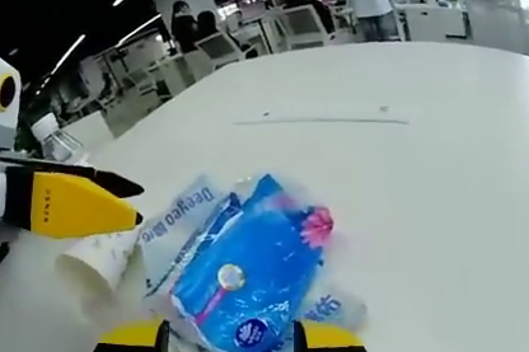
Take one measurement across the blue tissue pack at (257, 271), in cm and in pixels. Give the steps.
Actual size: about 8.5 cm
Endpoints: (198, 240), (304, 297)
Apparent size = sqrt((304 - 198)^2 + (297 - 240)^2) = 120 px
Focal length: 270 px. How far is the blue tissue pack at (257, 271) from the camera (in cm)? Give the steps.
Distance = focal length * actual size / apparent size = 270 * 8.5 / 120 = 19.1 cm
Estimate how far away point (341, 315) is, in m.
0.144
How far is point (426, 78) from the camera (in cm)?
35.9
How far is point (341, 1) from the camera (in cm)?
218.9
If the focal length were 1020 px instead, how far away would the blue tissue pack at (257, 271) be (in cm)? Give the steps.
Distance = focal length * actual size / apparent size = 1020 * 8.5 / 120 = 72.2 cm
